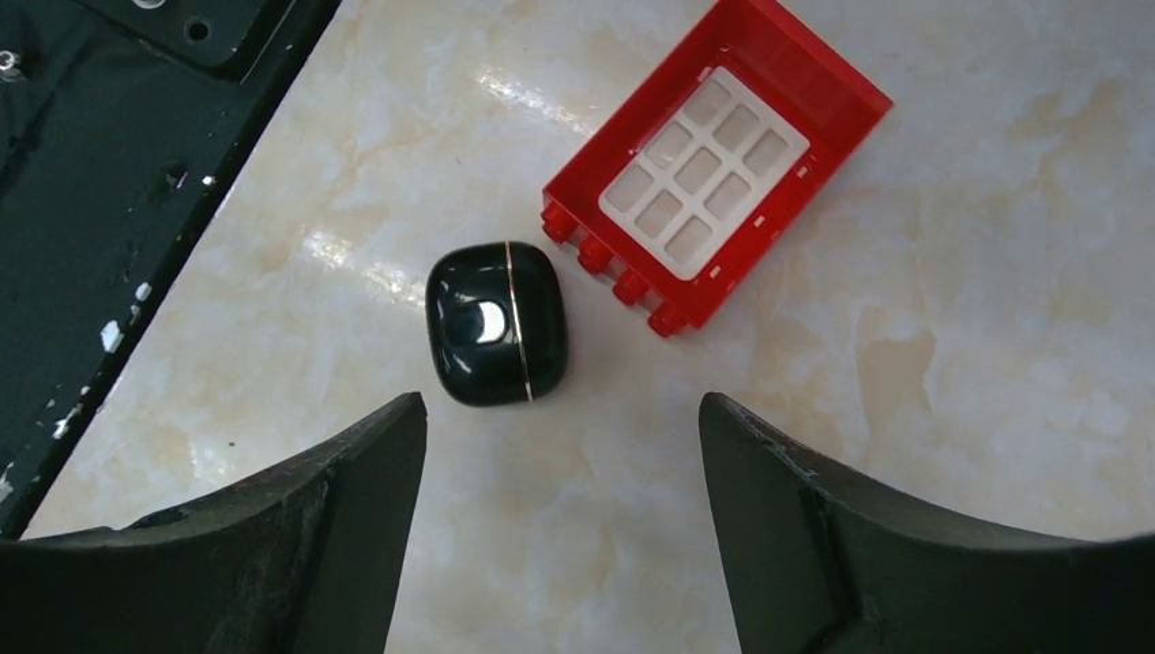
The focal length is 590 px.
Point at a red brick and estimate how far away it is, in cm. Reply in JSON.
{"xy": [715, 162], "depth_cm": 21.2}
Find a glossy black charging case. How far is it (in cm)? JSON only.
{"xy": [493, 323], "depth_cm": 18.4}
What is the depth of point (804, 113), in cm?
20.7
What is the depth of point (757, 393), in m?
0.21
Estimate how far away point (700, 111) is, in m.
0.21
